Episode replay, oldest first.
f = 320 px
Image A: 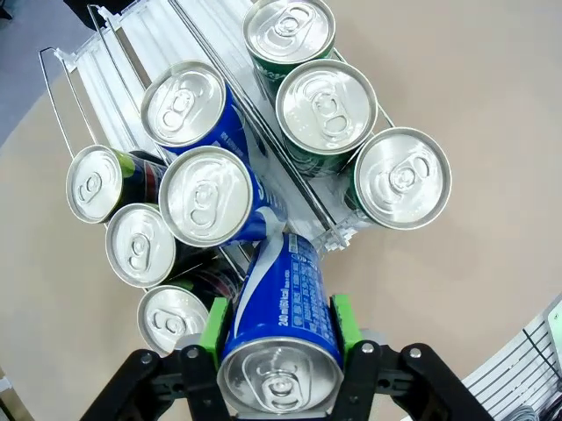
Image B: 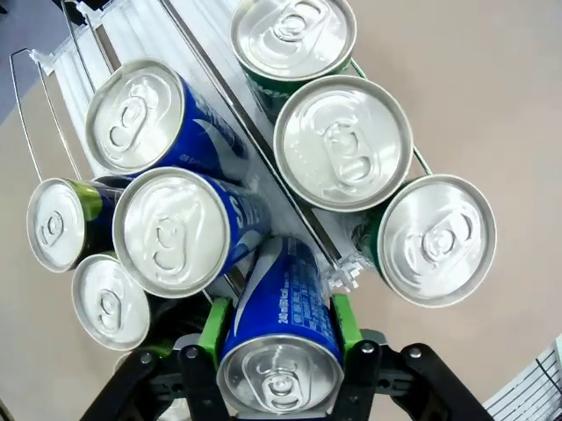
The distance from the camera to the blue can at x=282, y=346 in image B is 9.8cm.
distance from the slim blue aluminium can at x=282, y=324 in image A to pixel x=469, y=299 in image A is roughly 27.0cm
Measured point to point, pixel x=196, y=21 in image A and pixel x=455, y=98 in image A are 29.2cm apart.
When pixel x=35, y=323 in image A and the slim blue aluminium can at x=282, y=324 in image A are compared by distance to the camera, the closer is the slim blue aluminium can at x=282, y=324 in image A.
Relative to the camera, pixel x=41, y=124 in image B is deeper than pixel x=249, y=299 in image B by 14.4cm.
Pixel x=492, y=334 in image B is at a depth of 24.7cm.
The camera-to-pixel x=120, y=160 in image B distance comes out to 12.0cm.
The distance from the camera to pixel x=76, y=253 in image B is 13.9cm.
